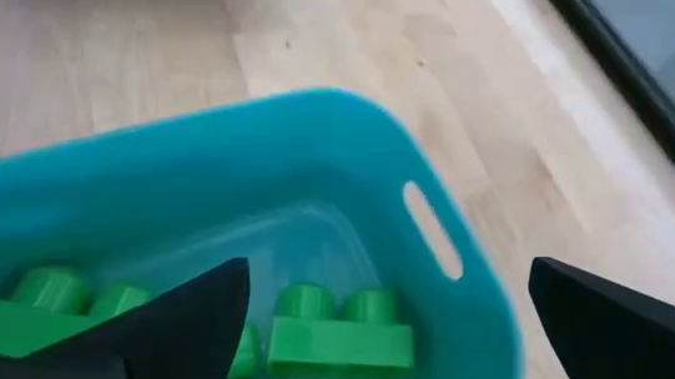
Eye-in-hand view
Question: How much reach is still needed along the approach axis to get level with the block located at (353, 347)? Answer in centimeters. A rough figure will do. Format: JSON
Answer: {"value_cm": 5}

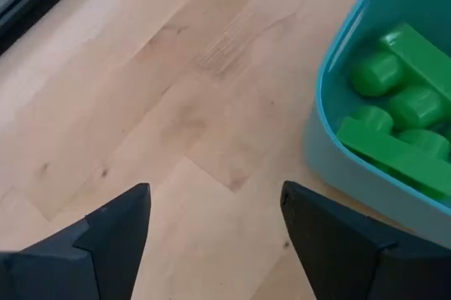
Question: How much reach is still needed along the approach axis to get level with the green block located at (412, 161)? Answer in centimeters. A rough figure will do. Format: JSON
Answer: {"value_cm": 4}

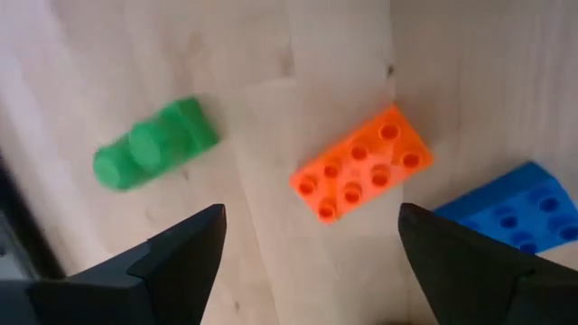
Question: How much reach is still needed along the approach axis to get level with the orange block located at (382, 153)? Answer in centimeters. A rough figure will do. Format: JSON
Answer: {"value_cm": 3}

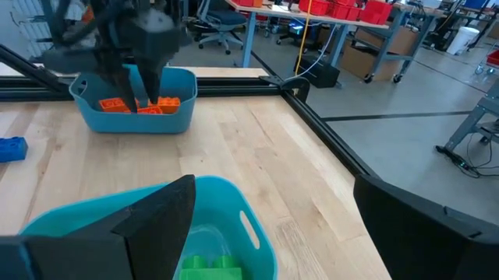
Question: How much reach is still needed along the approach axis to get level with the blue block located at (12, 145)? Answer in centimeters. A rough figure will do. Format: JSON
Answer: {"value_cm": 24}

